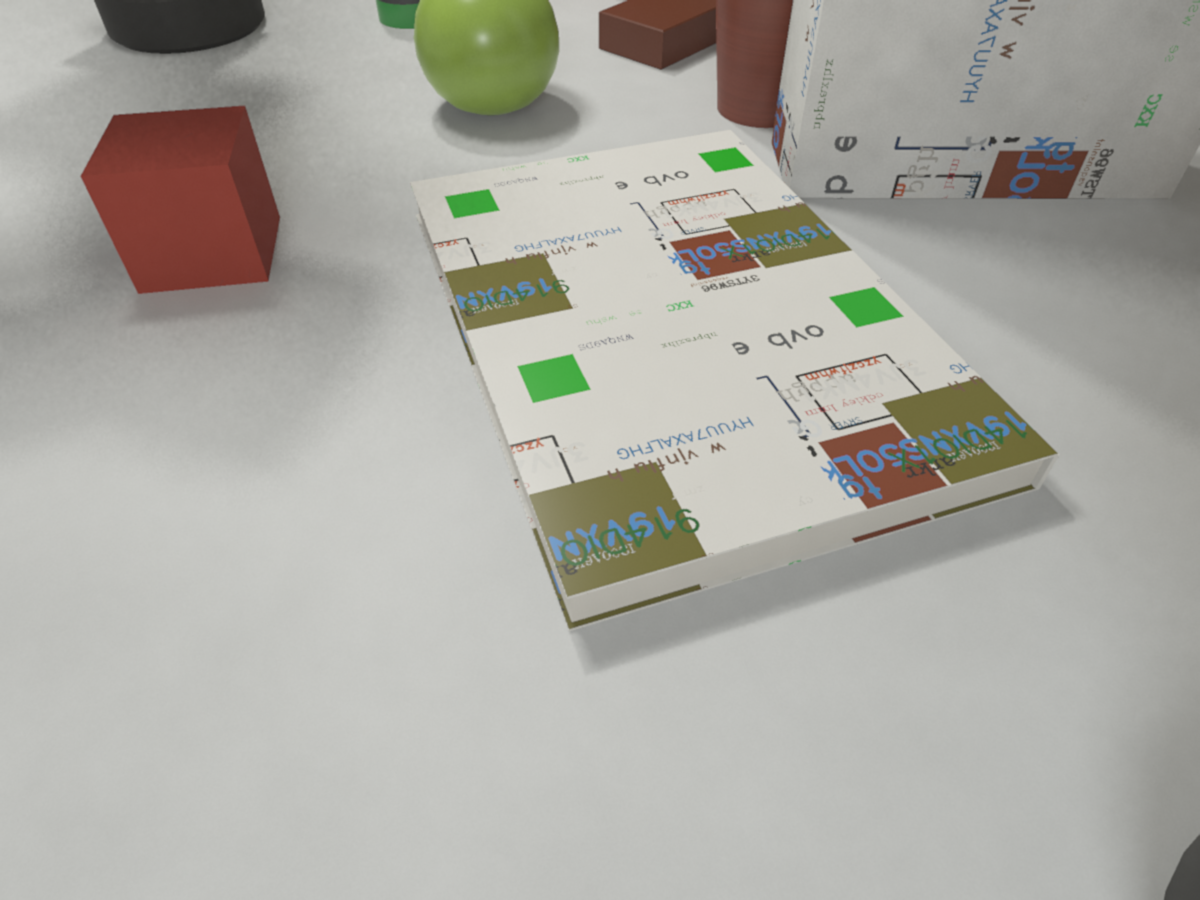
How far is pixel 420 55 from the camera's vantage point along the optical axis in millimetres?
426

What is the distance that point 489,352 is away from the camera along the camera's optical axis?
11.33 inches

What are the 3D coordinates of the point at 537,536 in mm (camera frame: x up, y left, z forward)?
(-27, 19, 252)

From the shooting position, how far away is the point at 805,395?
0.273 meters

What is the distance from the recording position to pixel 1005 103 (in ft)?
1.184

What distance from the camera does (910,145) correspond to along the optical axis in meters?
0.375

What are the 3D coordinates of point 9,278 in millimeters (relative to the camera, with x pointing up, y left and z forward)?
(73, 251, 349)

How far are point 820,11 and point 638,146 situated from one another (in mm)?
99

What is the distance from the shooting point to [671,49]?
0.498 meters

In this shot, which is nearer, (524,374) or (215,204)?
(524,374)

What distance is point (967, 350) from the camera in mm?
316

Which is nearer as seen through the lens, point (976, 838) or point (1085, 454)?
point (976, 838)

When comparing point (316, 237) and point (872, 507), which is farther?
point (316, 237)

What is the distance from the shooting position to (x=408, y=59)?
0.513 metres

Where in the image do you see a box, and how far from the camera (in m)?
[658, 30], 0.486 m

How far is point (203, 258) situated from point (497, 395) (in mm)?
154

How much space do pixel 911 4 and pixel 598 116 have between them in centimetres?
17.8

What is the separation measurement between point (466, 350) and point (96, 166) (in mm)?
154
